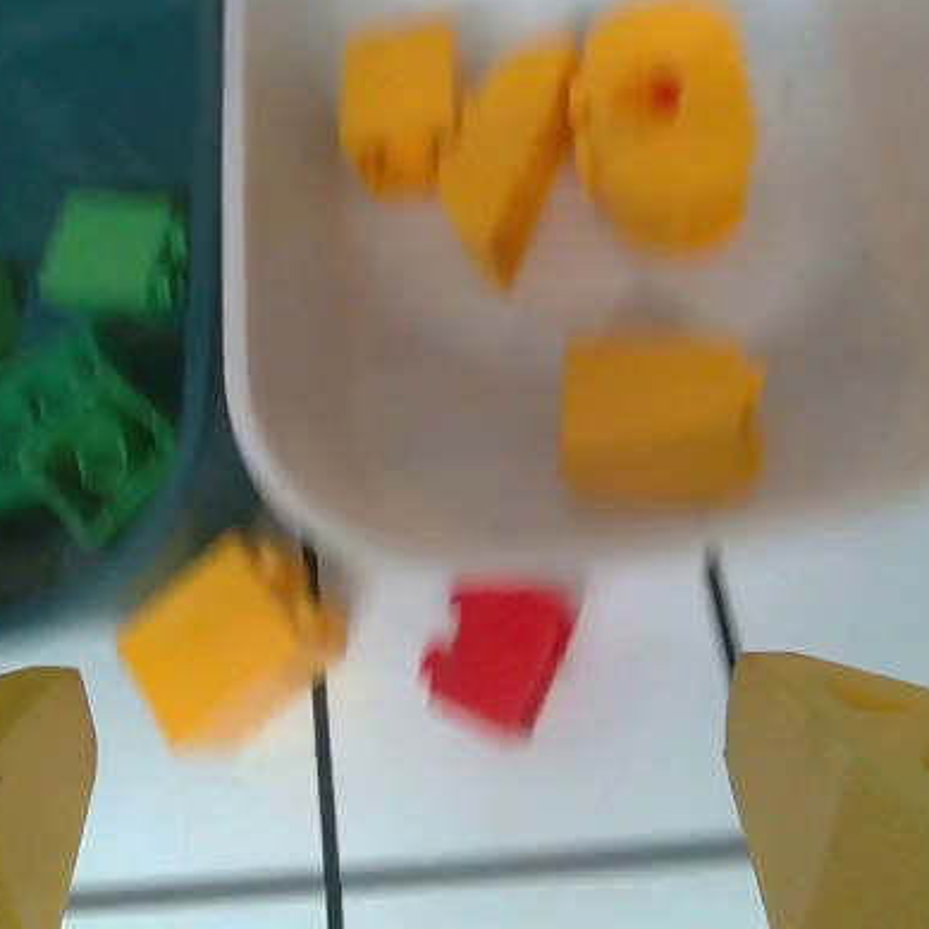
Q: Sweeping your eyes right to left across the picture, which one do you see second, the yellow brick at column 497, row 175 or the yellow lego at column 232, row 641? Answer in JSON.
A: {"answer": "the yellow lego"}
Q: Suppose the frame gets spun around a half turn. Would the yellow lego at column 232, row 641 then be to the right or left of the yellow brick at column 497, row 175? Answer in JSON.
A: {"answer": "right"}
